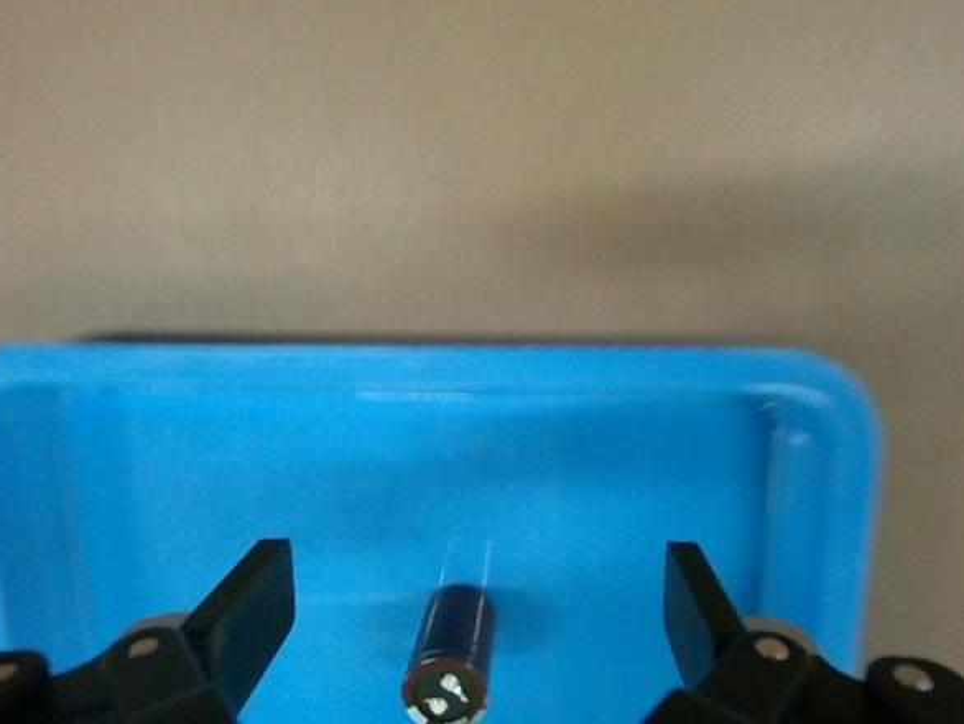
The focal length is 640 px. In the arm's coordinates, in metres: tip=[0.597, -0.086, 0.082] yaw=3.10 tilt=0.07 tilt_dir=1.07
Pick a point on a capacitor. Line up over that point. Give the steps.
Capacitor: at (444, 682)
Going straight down, the gripper lands at: (498, 462)
Offset right in the image ≈ -0.016 m
Offset up in the image ≈ -0.056 m
Image right, in the arm's axes = (cos(yaw), sin(yaw)) = (cos(3.10), sin(3.10)) = (-0.999, 0.042)
Image up, in the arm's axes = (-sin(yaw), cos(yaw)) = (-0.042, -0.999)
Move = offset right * image right + offset up * image up = -0.016 * (-0.999, 0.042) + (-0.056) * (-0.042, -0.999) = (0.018, 0.055) m
Target = tip + move = (0.597, -0.086) + (0.018, 0.055) = (0.615, -0.031) m
Distance to move = sqrt(0.018^2 + 0.055^2) = 0.058 m
Lined up to begin with (within 0.02 m)? 0.058 >= 0.02, so no
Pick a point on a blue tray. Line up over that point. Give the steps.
Blue tray: at (530, 473)
Going straight down, the gripper lands at: (498, 462)
Offset right in the image ≈ 0.012 m
Offset up in the image ≈ -0.004 m
Image right, in the arm's axes = (cos(yaw), sin(yaw)) = (cos(3.10), sin(3.10)) = (-0.999, 0.042)
Image up, in the arm's axes = (-sin(yaw), cos(yaw)) = (-0.042, -0.999)
Move = offset right * image right + offset up * image up = 0.012 * (-0.999, 0.042) + (-0.004) * (-0.042, -0.999) = (-0.012, 0.005) m
Target = tip + move = (0.597, -0.086) + (-0.012, 0.005) = (0.585, -0.081) m
Distance to move = sqrt((-0.012)^2 + 0.005^2) = 0.013 m
Lined up to begin with (within 0.02 m)? 0.013 < 0.02, so yes
